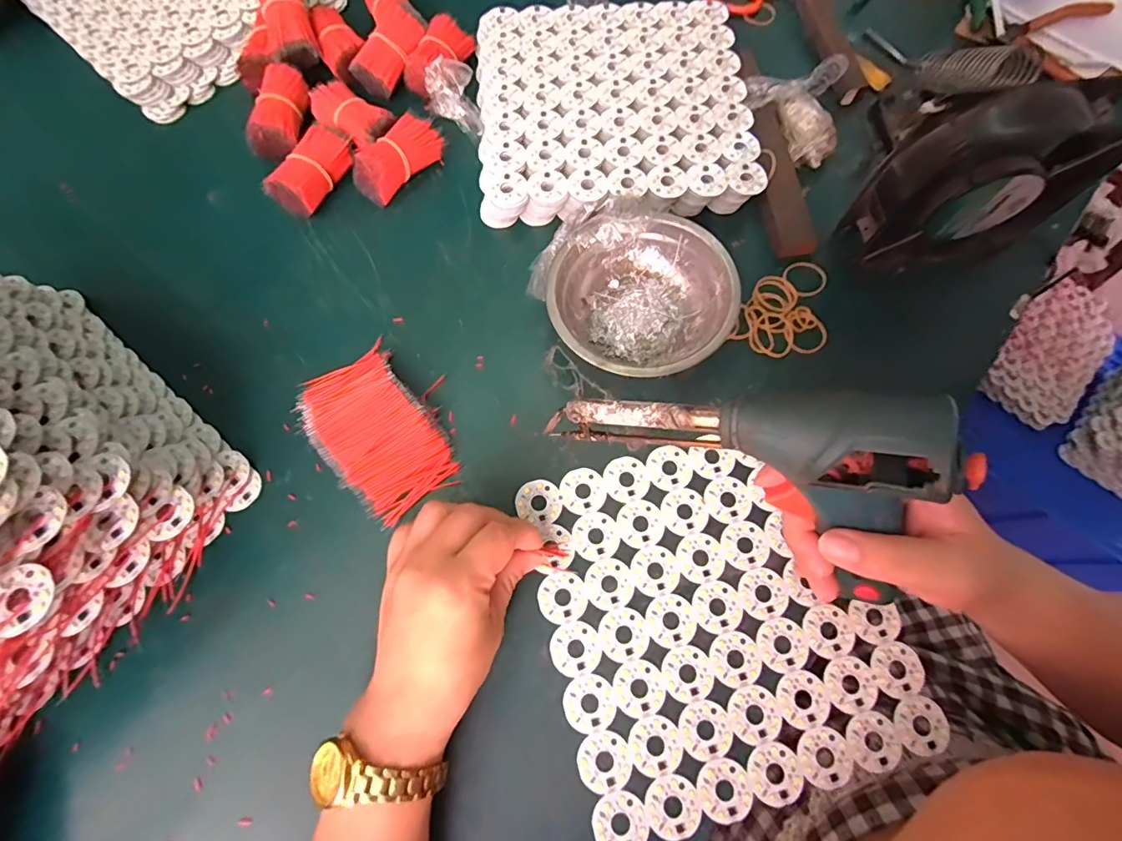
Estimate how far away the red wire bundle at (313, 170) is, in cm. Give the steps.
Endpoints: (344, 136), (282, 207)
True size: about 7.6 cm
Size in the image = sqrt((344 - 282)^2 + (207 - 136)^2) = 94 px
Focal length: about 490 px
Depth = focal length * true size / size in the image = 490 * 7.6 / 94 = 39.6 cm
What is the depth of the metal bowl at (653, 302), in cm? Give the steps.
Endpoints: (541, 291), (741, 291)
True size: about 14.4 cm
Size in the image = 741 - 541 = 200 px
Depth = focal length * true size / size in the image = 490 * 14.4 / 200 = 35.3 cm
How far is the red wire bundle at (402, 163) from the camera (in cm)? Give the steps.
Endpoints: (360, 192), (437, 129)
True size: about 8.0 cm
Size in the image = sqrt((437 - 360)^2 + (192 - 129)^2) = 99 px
Depth = focal length * true size / size in the image = 490 * 8.0 / 99 = 39.6 cm
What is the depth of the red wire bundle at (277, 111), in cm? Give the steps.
Endpoints: (294, 68), (263, 158)
True size: about 8.0 cm
Size in the image = sqrt((294 - 263)^2 + (158 - 68)^2) = 95 px
Depth = focal length * true size / size in the image = 490 * 8.0 / 95 = 41.3 cm
